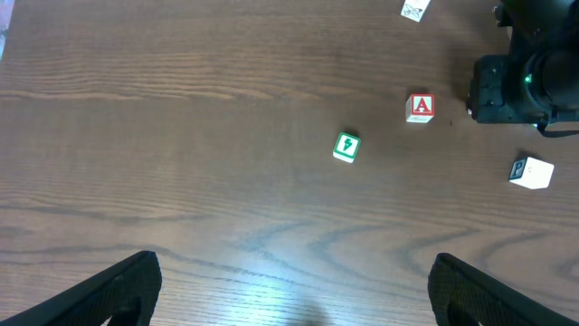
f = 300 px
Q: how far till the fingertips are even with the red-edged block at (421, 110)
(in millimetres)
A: 307
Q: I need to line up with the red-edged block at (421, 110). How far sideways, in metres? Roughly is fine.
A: right: 0.17
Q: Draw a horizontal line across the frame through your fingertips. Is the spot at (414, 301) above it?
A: no
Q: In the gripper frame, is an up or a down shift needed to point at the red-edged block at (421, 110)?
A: down
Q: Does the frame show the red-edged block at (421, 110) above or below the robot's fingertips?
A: above
